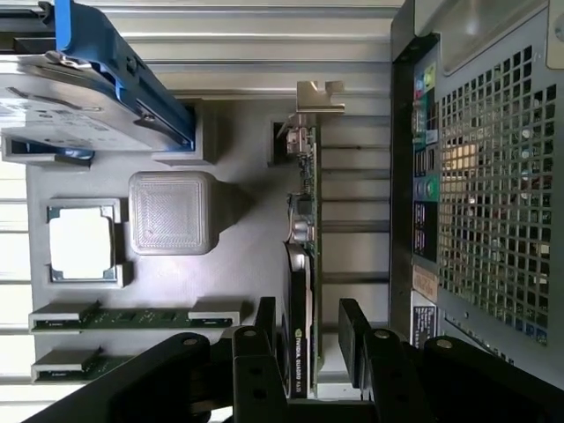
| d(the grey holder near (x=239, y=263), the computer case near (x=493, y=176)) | 17.5 centimetres. |
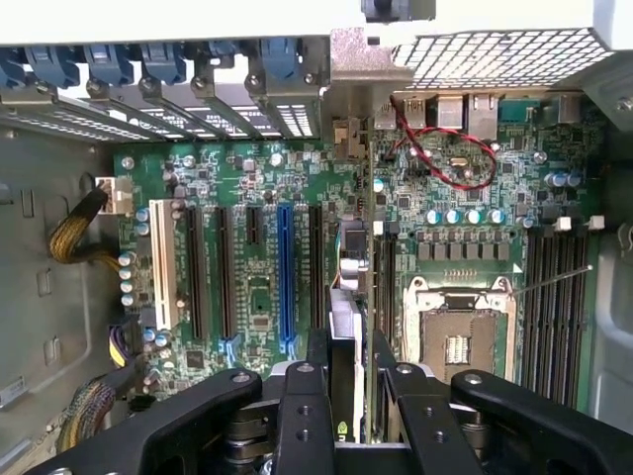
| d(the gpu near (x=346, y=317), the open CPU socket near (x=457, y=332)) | 15.0 centimetres. |
